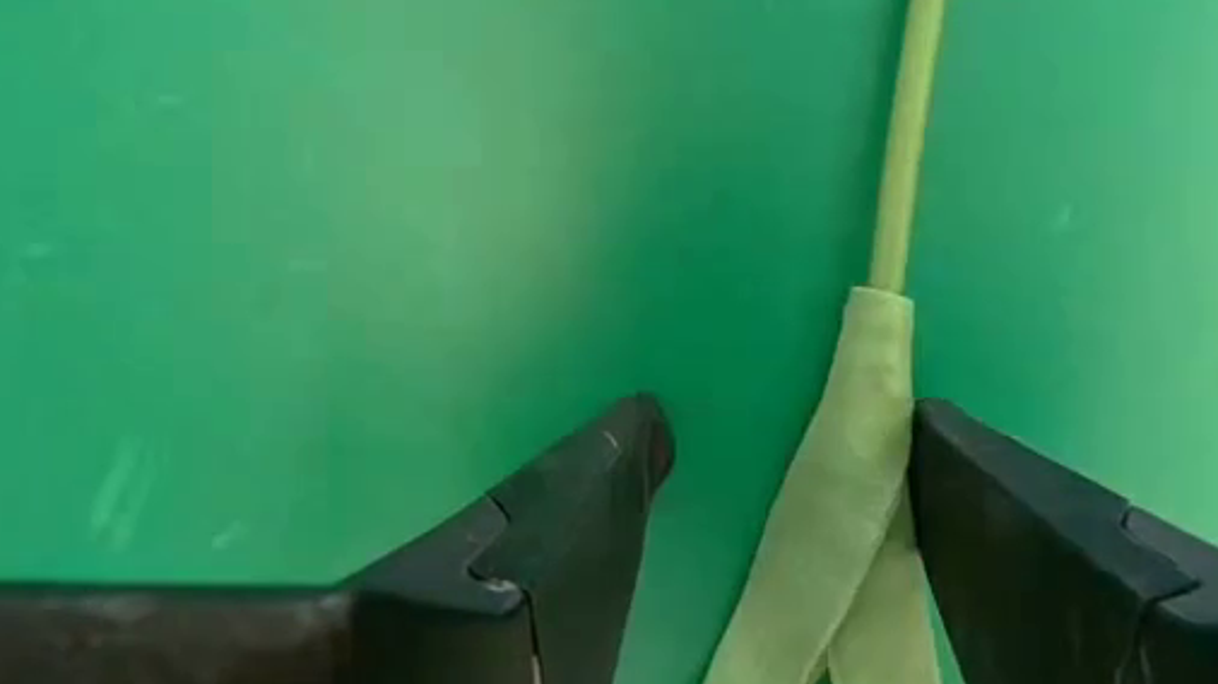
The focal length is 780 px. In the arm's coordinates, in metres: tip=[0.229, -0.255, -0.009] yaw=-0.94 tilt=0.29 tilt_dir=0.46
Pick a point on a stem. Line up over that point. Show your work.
Stem: at (915, 75)
Spot straight below the gripper: (753, 434)
Offset right in the image ≈ 0.020 m
Offset up in the image ≈ 0.048 m
Image right, in the arm's axes = (cos(yaw), sin(yaw)) = (cos(-0.94), sin(-0.94)) = (0.590, -0.808)
Image up, in the arm's axes = (-sin(yaw), cos(yaw)) = (0.808, 0.590)
Move = offset right · image right + offset up · image up = 0.020 · (0.590, -0.808) + 0.048 · (0.808, 0.590) = (0.051, 0.012) m
New position = tip + move = (0.229, -0.255) + (0.051, 0.012) = (0.280, -0.243) m
Length of the move = √(0.051² + 0.012²) = 0.052 m
Lined up already (within 0.02 m)? 0.052 ≥ 0.02, so no
